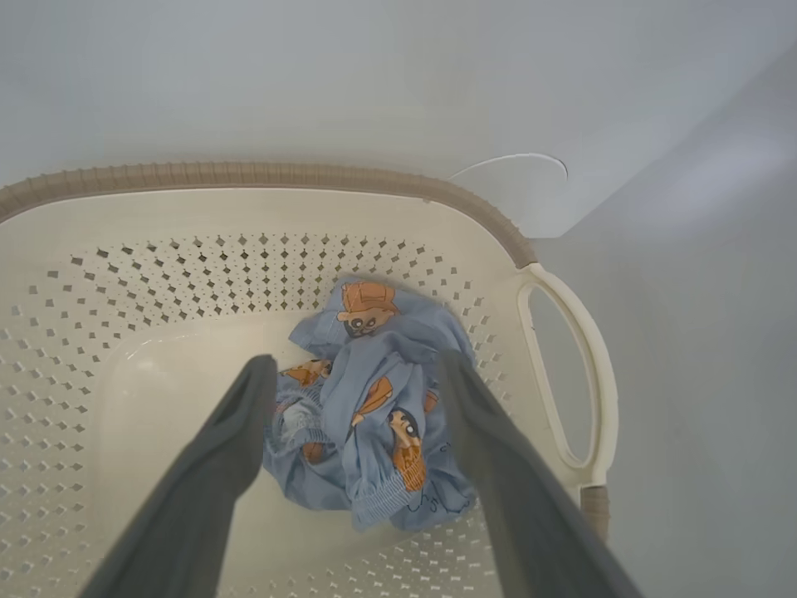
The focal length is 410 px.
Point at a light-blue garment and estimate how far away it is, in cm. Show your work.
Position in the image: (393, 360)
Endpoints: (368, 286), (368, 526)
Span in pixels = 526 - 286 = 240 px
Physical span ≈ 14.6 cm
Distance from the camera = focal length × physical span / span in pixels = 410 × 14.6 / 240 = 24.9 cm
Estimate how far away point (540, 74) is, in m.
0.202
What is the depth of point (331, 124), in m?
0.213
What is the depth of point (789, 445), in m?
0.377
